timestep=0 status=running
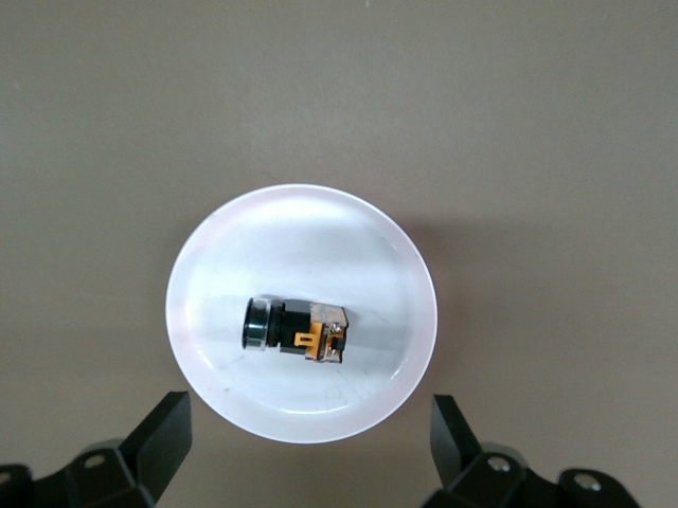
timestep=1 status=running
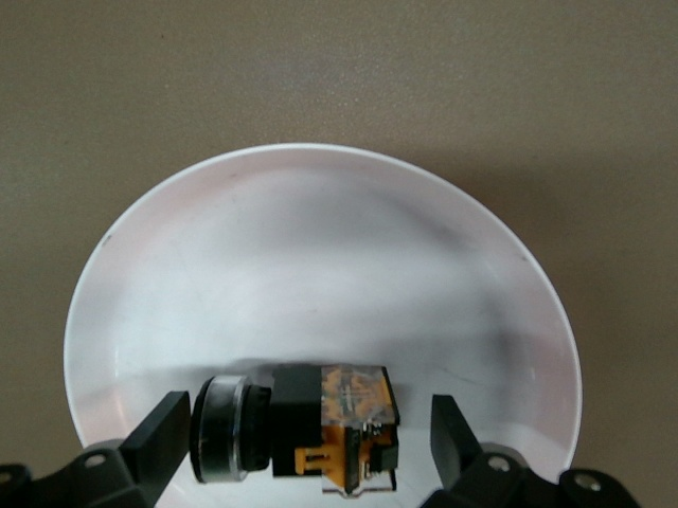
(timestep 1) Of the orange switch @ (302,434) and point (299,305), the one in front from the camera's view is the orange switch @ (302,434).
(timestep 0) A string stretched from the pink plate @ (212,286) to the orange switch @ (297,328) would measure 3.0 inches.
